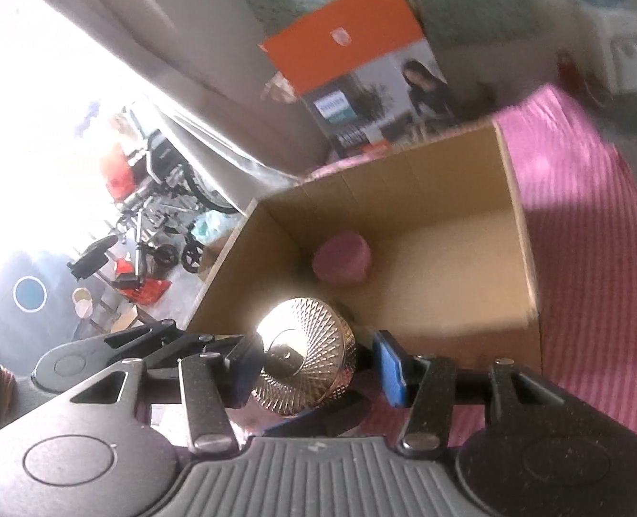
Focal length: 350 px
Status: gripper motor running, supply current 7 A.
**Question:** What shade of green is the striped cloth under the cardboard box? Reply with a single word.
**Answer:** Pink

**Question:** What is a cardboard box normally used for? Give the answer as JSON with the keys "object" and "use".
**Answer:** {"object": "cardboard box", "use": "storing or carrying things"}

**Question:** Please tell me the depth of the tablecloth seen at (608,263) as seen from the camera. Answer in a sentence.
**Answer:** The depth is 235 mm.

**Question:** In this picture, how far from the camera is the pink cup seen at (343,258)? Tell me briefly.
**Answer:** 413 mm, roughly.

**Question:** How far into the scene is the surface at (541,87), counting from the camera? Tell me briefly.
**Answer:** Around 1212 mm.

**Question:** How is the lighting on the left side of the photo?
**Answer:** The upper left is very bright and washed out by strong light.

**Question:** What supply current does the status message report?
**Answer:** 7 A

